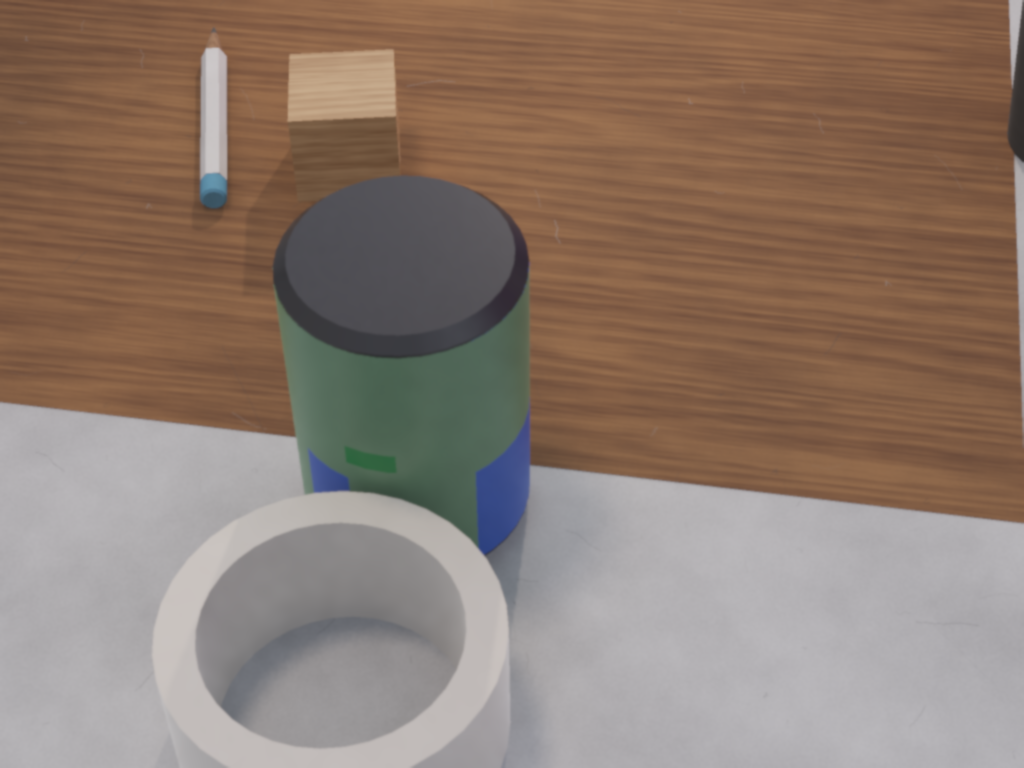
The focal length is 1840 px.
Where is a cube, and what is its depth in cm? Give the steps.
Pixel: (342, 120)
Edge pixels: (289, 128), (398, 122)
Size in pixels = sqrt((398 - 289)^2 + (128 - 122)^2) = 109 px
Physical size: about 4.0 cm
Depth = focal length * physical size / size in pixels = 1840 * 4.0 / 109 = 67.5 cm
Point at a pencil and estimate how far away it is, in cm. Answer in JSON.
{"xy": [213, 125], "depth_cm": 72.2}
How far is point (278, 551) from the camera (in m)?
0.544
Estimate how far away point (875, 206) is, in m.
0.701
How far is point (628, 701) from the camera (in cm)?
55.5
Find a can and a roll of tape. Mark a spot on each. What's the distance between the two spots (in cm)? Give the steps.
Can: pixel (411, 349), depth: about 50.6 cm
Roll of tape: pixel (323, 580), depth: about 56.1 cm
Difference in the image plane: about 7.6 cm
Depth difference = 56.1 - 50.6 = 5.5 cm
Straight-line distance = sqrt(difference in the image plane^2 + depth difference^2) = sqrt(7.6^2 + 5.5^2) = 9.4 cm
